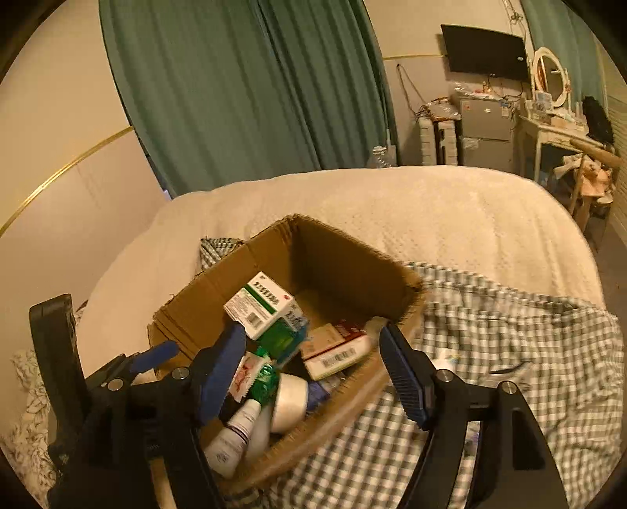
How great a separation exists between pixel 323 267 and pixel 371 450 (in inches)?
10.63

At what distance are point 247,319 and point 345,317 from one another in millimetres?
150

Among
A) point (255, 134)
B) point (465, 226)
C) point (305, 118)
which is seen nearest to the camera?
point (465, 226)

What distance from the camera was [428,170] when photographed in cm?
51.9

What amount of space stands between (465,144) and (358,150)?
1.071 metres

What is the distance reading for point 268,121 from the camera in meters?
1.712

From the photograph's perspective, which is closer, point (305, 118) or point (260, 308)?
point (260, 308)

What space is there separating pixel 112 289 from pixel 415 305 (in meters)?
0.604

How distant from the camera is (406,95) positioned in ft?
5.098

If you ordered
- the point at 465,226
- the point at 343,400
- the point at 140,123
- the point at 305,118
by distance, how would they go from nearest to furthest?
the point at 343,400
the point at 465,226
the point at 140,123
the point at 305,118

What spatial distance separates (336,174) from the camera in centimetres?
63.8

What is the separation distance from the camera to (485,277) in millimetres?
315

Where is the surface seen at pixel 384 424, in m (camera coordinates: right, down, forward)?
(0.088, 0.201, 0.242)

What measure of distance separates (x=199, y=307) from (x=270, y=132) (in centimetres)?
183.8

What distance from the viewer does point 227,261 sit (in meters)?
0.316

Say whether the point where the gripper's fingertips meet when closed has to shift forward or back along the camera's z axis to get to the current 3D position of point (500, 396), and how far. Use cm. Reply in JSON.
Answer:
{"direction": "back", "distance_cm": 6.9}

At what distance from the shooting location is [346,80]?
65.90 inches

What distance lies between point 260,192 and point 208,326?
1.579 feet

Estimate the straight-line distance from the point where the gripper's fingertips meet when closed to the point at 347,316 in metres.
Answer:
0.245

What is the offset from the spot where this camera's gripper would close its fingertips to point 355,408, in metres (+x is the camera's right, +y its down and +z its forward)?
(0.042, 0.114, 0.085)

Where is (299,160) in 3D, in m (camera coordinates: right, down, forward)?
(-0.127, -0.985, 2.192)

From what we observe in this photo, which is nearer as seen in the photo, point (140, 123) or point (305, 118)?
point (140, 123)

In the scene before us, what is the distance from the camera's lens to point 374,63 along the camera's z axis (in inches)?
57.82

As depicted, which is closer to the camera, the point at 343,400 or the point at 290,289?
the point at 343,400

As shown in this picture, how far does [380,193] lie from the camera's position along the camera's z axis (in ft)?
1.604

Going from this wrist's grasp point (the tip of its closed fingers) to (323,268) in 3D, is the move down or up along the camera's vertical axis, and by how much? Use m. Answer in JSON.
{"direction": "up", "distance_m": 0.028}

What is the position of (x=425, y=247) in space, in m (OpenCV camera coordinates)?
(0.193, -0.026, 0.382)
